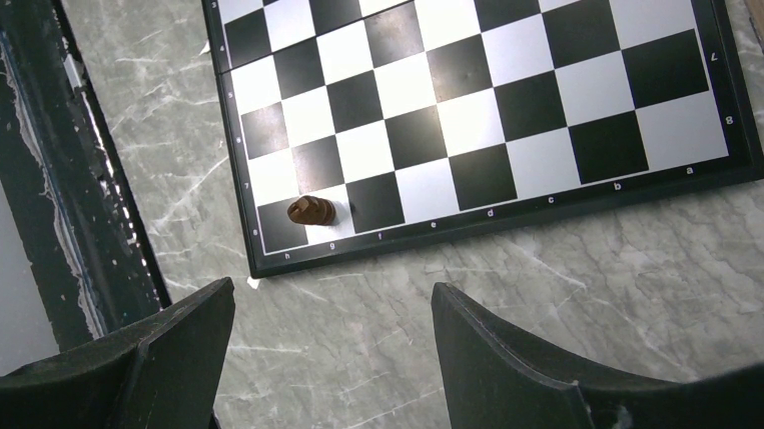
**If we only count the gripper's forward direction, how far is the chessboard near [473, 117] from the fingertips in cm?**
It's 12.6 cm.

**Side offset from my fingertips to the chessboard in cm?**
Best guess: 7.5 cm right.

